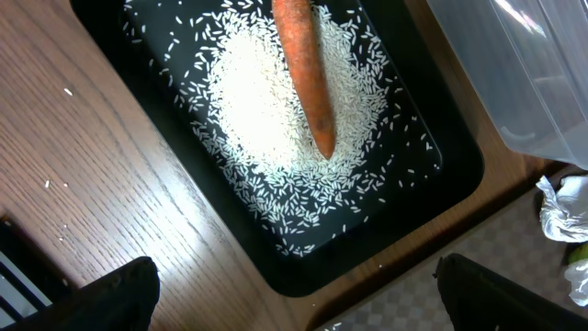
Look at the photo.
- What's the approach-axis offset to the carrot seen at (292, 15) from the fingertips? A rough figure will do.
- About 16 cm.
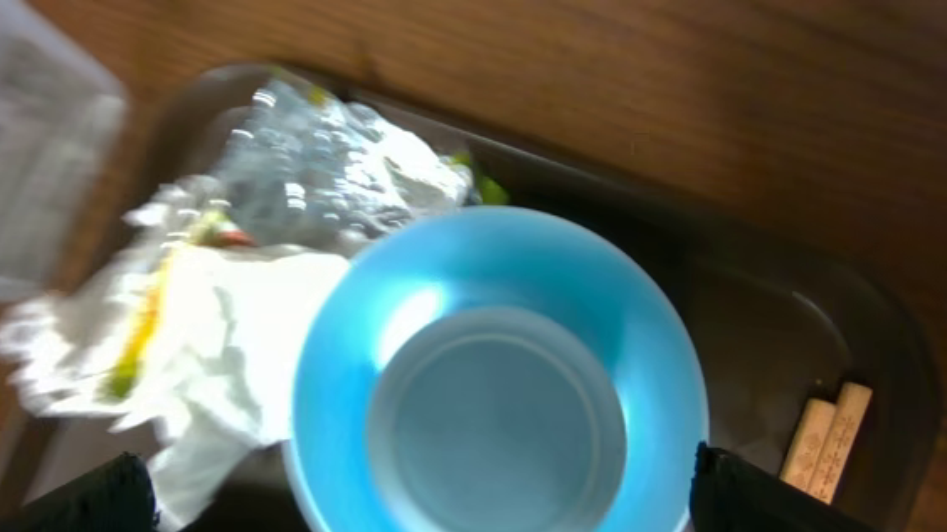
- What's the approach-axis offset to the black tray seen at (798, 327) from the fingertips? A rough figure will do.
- About 10 cm.
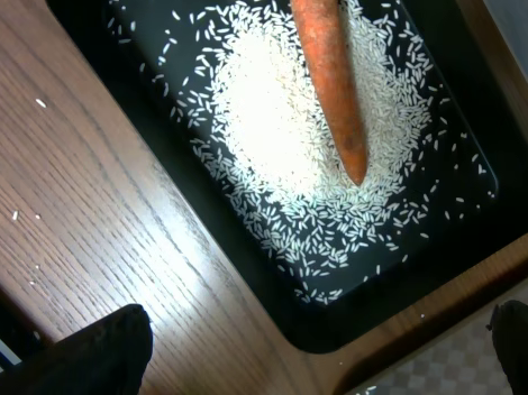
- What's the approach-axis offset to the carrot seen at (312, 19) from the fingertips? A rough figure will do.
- About 16 cm.
